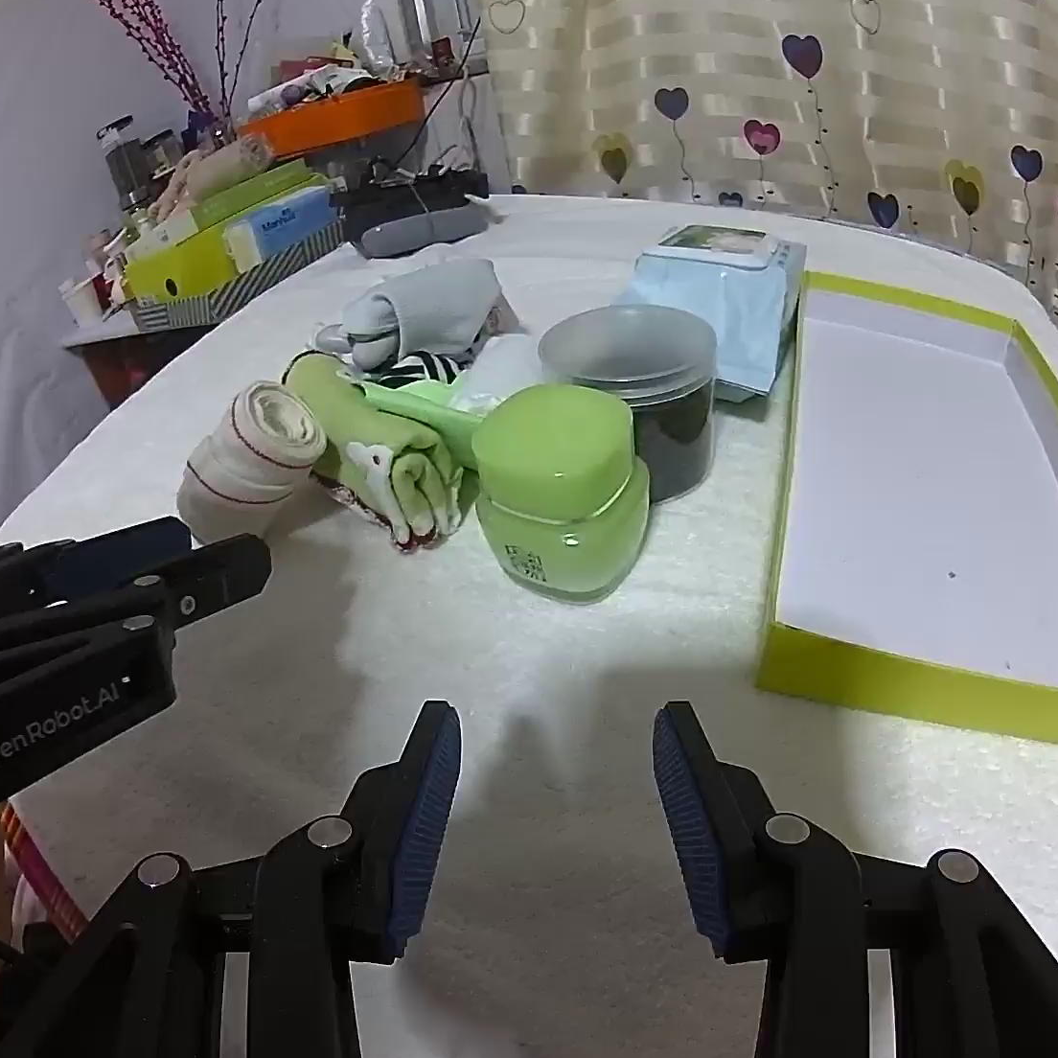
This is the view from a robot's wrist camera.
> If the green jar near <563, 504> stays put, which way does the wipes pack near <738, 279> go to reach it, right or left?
Left
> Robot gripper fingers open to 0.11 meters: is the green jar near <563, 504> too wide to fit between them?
No
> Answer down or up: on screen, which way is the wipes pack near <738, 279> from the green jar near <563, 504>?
Up
